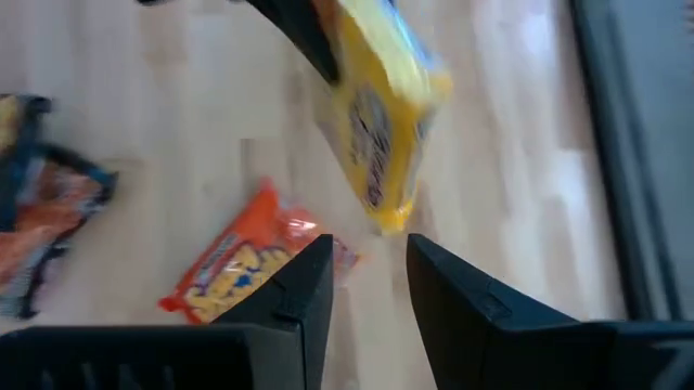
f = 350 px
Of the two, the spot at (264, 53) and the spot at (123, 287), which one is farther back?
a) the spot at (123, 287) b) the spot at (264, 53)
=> b)
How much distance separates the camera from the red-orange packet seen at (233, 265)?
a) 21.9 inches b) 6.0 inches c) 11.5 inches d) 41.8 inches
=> c)
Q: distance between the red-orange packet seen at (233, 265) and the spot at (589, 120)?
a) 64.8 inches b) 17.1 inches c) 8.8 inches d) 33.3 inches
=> b)
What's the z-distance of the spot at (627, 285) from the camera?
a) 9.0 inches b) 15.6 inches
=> b)
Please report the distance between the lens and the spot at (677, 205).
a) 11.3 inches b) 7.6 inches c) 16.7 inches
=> c)
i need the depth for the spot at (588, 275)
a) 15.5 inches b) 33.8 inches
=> a)
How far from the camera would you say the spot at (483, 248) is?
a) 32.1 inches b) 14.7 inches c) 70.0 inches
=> b)
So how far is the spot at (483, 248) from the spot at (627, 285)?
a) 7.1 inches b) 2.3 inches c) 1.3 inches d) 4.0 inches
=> a)
